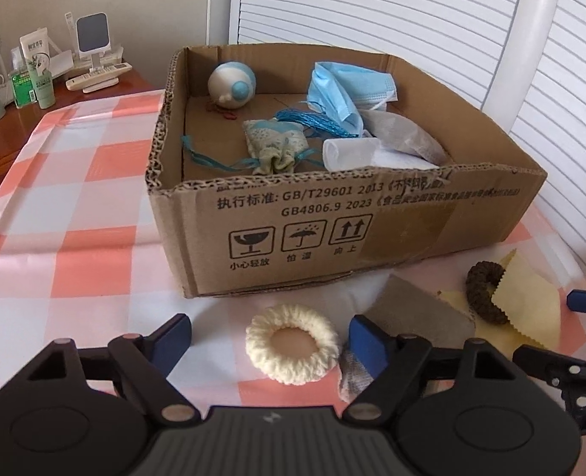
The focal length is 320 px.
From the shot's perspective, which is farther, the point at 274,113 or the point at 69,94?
the point at 69,94

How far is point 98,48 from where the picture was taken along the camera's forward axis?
440 mm

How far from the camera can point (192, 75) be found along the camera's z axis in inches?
11.27

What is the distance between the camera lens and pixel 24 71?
37.0 cm

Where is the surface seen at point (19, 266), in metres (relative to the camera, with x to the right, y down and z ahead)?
(-0.182, 0.018, 0.151)

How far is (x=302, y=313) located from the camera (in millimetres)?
148

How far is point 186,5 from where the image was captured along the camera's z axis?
677 mm

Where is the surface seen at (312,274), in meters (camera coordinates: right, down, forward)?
(0.011, 0.020, 0.173)

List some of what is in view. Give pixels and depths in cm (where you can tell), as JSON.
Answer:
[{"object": "grey pouch", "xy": [416, 312], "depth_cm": 15.9}, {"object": "yellow cloth", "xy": [526, 303], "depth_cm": 16.8}, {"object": "round toy", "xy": [233, 84], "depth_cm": 25.8}, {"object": "blue face mask", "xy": [339, 86], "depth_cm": 24.7}, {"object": "cream knitted ring", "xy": [292, 316]}, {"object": "cardboard box", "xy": [403, 223], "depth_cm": 16.0}]

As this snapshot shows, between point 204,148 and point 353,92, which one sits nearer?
point 204,148

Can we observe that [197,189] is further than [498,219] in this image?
No

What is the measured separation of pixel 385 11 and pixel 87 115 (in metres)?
0.497

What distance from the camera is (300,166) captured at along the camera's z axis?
0.713 feet

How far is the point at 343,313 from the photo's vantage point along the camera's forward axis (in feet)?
0.564

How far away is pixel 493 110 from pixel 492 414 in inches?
16.93

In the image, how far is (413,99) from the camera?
0.315 metres

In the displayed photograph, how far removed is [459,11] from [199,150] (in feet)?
1.438

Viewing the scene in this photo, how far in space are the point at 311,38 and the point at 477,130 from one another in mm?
509
